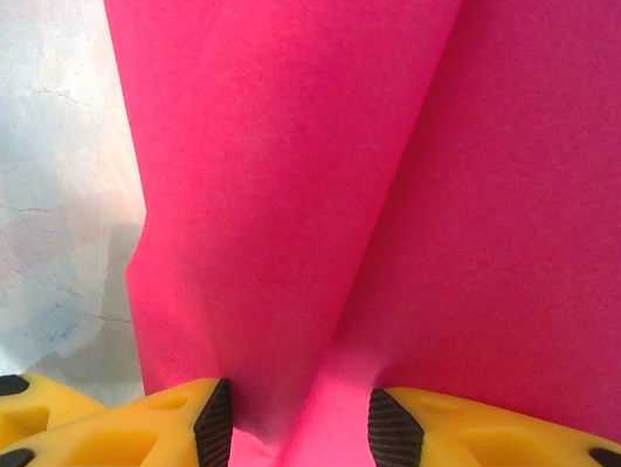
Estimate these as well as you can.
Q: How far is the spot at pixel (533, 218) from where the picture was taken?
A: 2.4 inches
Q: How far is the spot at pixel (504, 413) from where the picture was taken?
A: 2.9 inches
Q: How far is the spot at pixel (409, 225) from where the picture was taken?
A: 2.8 inches
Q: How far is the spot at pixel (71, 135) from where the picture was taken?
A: 4.1 inches
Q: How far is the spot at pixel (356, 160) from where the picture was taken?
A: 2.8 inches
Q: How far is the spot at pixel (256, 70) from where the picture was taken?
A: 2.8 inches
